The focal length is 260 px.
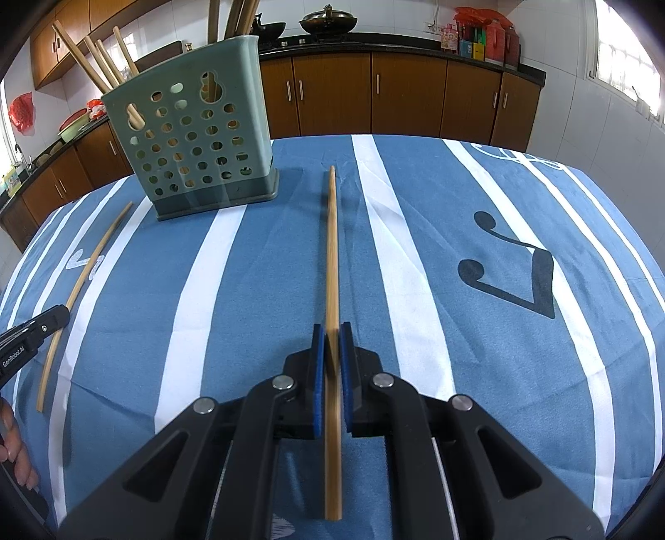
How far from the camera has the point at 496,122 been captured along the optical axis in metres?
1.14

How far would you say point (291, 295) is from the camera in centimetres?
15.1

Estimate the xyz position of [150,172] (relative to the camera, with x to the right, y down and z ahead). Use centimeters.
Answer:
(-16.2, -8.8, 17.4)

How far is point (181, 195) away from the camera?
200 mm

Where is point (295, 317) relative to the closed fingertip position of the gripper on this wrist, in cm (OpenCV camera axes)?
(-2.1, -1.0, 1.1)

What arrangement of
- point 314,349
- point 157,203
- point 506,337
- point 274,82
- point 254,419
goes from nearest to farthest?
point 254,419 < point 314,349 < point 506,337 < point 157,203 < point 274,82

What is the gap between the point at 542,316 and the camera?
0.13 meters

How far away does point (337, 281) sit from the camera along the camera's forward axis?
0.15 meters

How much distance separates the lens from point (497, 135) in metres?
1.22

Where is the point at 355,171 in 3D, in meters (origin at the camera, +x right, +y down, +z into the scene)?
(0.025, -0.100, 0.243)

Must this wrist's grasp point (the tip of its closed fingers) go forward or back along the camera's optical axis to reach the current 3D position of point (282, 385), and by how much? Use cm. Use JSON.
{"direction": "back", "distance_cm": 5.3}

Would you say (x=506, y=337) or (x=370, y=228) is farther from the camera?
(x=370, y=228)

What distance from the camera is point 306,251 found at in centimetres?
17.3

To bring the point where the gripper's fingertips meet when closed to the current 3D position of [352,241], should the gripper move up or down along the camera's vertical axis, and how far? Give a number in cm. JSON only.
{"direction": "up", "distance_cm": 5.7}

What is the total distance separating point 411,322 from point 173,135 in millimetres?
218

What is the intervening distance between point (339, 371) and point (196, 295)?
105 mm

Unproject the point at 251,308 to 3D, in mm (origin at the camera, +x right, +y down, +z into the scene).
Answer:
(-47, 22, 146)

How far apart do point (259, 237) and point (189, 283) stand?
6.3 cm

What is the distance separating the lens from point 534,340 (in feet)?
0.39

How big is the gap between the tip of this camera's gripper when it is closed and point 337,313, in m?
0.02

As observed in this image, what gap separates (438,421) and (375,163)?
250mm

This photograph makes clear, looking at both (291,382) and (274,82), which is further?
(274,82)

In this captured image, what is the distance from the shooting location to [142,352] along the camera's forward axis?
125mm

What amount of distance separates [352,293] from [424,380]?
0.06 metres

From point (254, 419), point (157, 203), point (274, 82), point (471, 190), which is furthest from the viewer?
point (274, 82)

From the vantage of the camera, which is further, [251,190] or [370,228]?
[251,190]

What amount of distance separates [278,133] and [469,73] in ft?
3.71
